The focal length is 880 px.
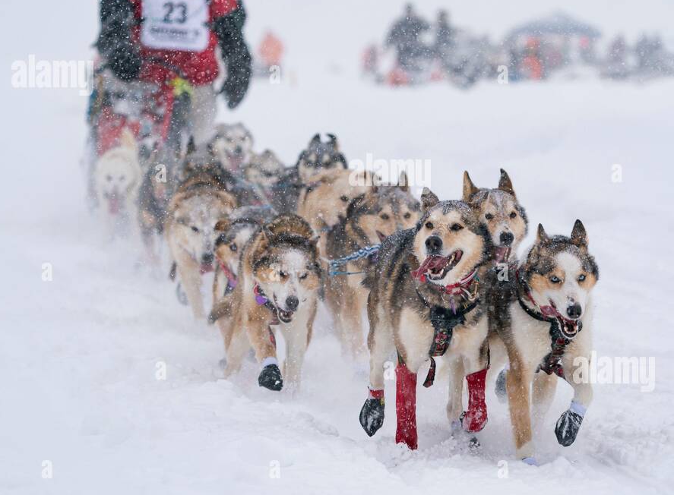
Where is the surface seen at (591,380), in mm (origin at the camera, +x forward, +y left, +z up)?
(3230, -936, -491)

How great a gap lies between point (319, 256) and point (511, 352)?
119cm

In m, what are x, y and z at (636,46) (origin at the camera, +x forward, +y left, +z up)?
(20.64, -7.16, 4.81)

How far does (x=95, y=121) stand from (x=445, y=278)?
4.42 metres

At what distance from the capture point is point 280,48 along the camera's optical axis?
27478 millimetres

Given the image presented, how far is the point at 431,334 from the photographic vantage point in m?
3.15

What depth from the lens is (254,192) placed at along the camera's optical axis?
5283 mm

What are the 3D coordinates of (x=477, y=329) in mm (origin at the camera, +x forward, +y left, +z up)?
(3163, -504, -293)

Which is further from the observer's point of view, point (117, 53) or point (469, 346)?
point (117, 53)

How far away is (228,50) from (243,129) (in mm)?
567

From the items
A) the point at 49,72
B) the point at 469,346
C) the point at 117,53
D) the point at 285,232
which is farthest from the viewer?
the point at 49,72

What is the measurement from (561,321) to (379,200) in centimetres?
160

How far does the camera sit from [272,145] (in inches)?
514

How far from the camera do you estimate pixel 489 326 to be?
130 inches

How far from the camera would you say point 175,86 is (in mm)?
6118

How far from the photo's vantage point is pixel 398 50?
21402mm

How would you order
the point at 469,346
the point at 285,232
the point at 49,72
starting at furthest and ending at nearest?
the point at 49,72
the point at 285,232
the point at 469,346

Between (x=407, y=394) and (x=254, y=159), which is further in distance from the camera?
(x=254, y=159)

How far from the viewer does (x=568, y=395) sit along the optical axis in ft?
13.2

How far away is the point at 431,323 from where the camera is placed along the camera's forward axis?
313 cm

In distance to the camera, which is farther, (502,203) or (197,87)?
(197,87)

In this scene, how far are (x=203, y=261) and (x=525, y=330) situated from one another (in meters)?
2.08

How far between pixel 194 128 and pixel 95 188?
1.02 m
